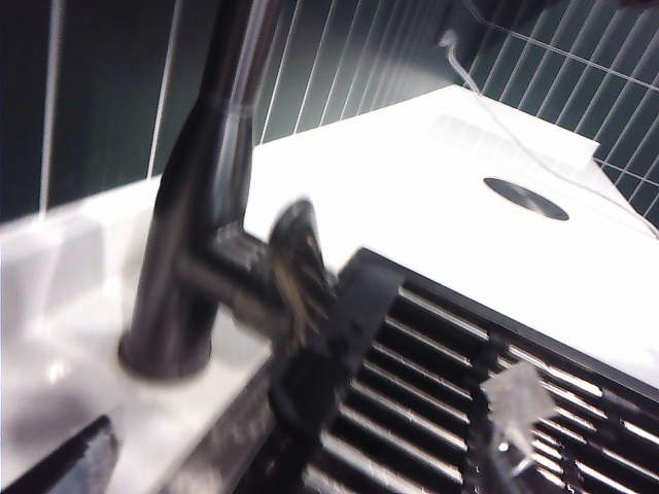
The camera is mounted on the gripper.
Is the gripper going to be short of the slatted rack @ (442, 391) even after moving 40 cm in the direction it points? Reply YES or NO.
NO
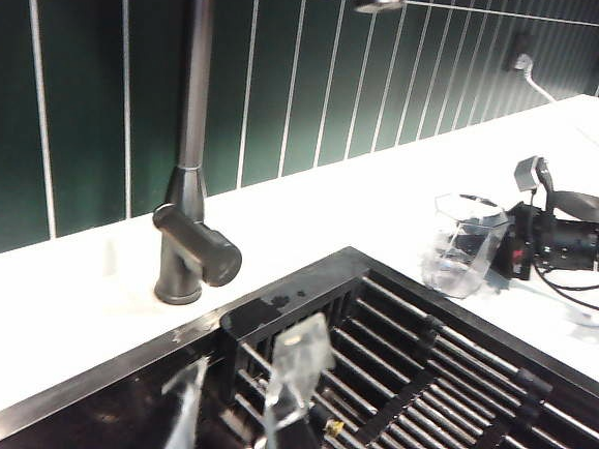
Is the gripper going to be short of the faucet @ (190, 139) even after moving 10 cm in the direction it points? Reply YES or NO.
YES
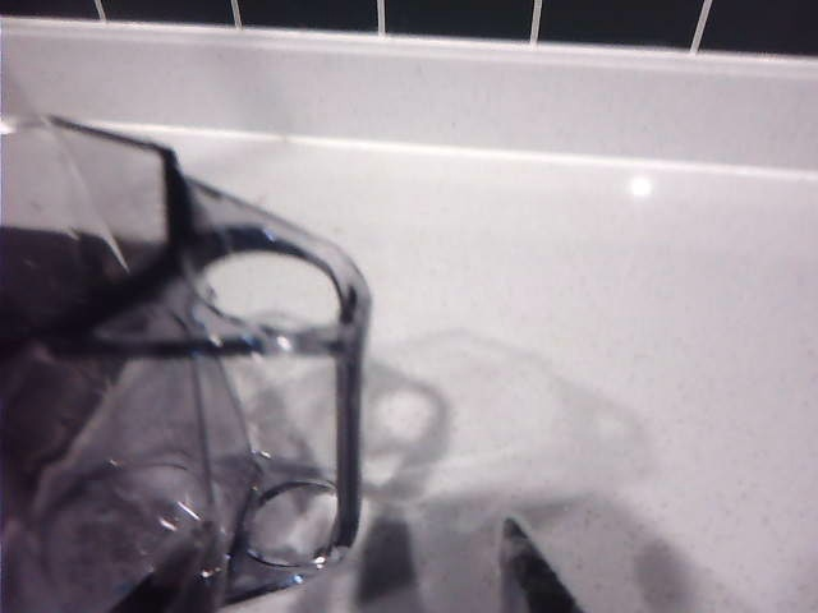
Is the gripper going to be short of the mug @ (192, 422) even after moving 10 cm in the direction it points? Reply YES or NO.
NO
